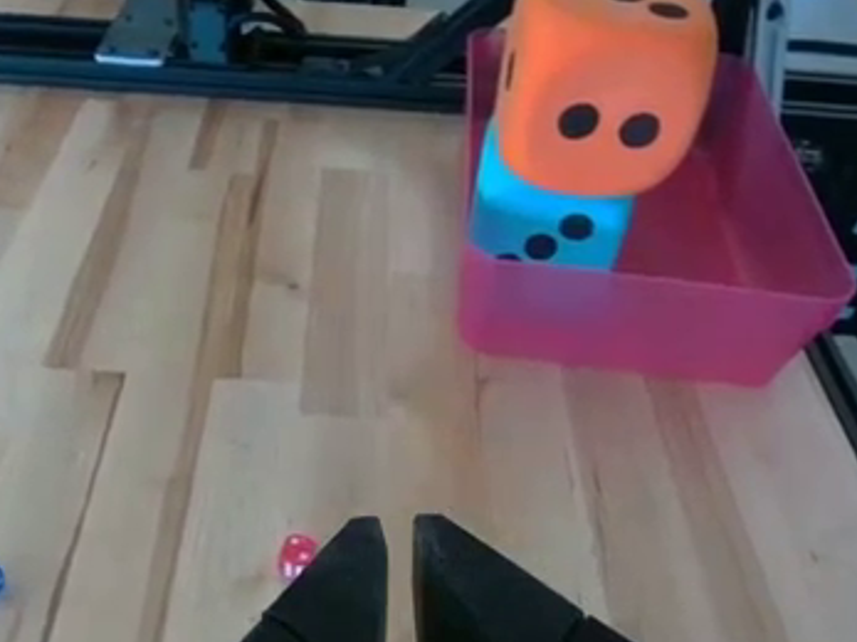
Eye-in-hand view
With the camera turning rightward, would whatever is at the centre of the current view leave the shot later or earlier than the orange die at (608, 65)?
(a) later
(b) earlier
(b)
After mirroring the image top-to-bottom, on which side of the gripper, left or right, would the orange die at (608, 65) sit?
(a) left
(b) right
(b)
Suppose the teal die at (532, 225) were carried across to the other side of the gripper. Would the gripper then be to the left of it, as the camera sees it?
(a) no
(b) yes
(a)
